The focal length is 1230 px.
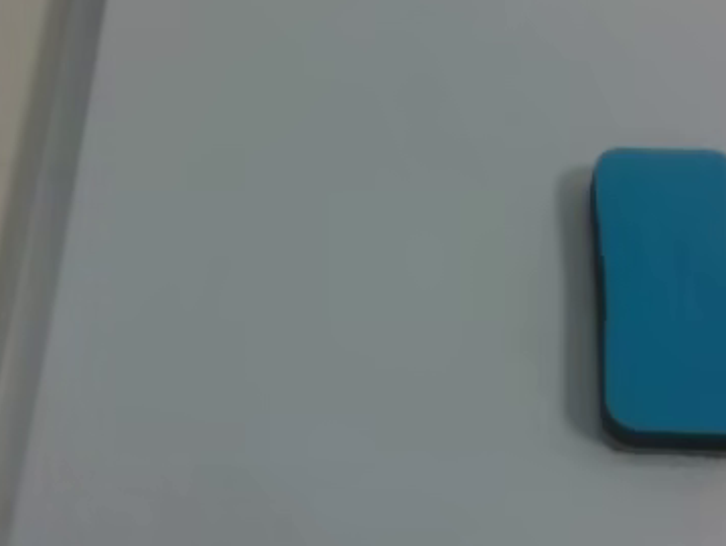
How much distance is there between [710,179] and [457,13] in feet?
0.402

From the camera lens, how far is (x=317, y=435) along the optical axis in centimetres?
36.2

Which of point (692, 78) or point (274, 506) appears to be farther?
point (692, 78)

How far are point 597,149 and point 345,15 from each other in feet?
0.354

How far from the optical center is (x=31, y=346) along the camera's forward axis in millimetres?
380

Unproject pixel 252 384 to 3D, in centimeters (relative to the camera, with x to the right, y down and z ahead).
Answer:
(-3.3, 3.4, 37.1)

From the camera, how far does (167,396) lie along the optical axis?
1.211 feet

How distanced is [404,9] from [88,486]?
21.4 cm

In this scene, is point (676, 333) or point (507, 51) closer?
point (676, 333)

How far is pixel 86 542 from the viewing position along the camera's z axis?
34.0cm

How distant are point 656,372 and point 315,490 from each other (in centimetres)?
10.3

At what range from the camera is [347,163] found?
1.383 ft

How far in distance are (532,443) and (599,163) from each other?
3.77 inches

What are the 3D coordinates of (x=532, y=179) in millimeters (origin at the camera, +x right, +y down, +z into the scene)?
(58, -32, 418)

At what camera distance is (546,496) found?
0.351 meters

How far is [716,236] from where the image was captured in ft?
1.237

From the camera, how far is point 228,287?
1.287 ft

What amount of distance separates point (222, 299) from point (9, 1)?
0.517 feet

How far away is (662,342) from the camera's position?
1.159 feet

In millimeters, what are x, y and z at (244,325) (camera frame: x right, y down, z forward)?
(-37, 16, 384)
